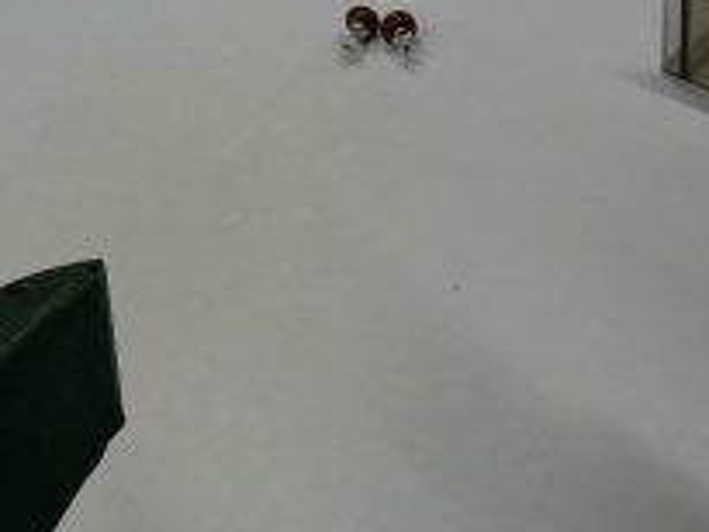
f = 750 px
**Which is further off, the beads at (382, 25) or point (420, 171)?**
beads at (382, 25)

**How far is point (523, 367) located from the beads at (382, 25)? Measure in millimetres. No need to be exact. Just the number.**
126

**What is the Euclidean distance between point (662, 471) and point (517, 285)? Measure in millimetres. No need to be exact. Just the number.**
51

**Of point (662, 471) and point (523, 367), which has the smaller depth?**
point (662, 471)

